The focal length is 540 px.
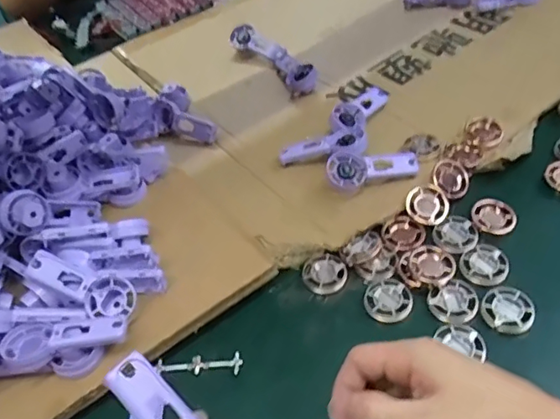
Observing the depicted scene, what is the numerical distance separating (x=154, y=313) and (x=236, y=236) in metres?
0.104

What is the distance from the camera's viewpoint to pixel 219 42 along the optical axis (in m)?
0.813

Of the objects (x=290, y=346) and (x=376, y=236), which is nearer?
(x=290, y=346)

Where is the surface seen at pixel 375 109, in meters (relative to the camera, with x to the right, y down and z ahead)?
(0.109, -0.114, 0.614)

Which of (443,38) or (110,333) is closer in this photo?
(110,333)

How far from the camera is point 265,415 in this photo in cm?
41.1

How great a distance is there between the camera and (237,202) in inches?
21.89

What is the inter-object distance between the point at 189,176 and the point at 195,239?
0.098 meters

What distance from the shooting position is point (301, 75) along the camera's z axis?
0.680 m

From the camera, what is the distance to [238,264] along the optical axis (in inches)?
19.01

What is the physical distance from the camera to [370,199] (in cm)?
54.3

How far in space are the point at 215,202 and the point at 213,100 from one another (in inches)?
8.05

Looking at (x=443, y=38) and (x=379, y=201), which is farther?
(x=443, y=38)

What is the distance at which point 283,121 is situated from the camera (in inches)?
26.28

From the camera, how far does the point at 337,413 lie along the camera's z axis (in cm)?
32.1

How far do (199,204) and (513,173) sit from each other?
1.041 feet

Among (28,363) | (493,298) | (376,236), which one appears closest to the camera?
(28,363)

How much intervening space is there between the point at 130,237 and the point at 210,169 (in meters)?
0.143

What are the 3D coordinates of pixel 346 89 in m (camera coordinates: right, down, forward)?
(0.083, -0.150, 0.674)

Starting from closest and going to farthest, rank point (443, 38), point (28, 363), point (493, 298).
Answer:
1. point (28, 363)
2. point (493, 298)
3. point (443, 38)

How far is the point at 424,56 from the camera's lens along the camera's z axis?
2.284ft

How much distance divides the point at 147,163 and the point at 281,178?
14.3cm

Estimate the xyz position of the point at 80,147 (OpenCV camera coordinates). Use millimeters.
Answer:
(-214, -66, 577)
